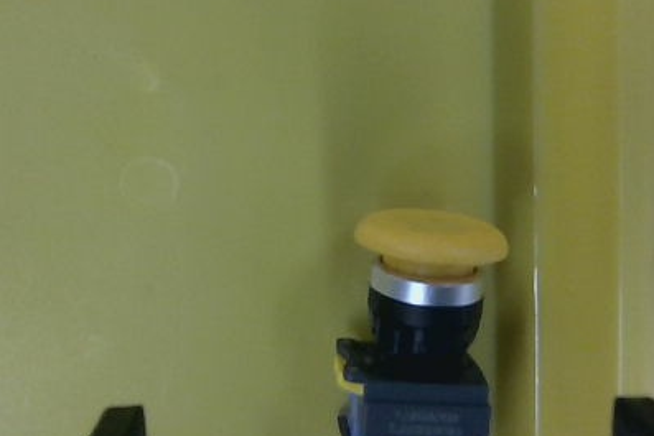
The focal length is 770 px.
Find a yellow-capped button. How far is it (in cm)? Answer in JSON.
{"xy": [422, 242], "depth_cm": 18.6}
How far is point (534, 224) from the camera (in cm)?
21.5
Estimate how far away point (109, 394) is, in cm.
21.3
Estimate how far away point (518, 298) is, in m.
0.22
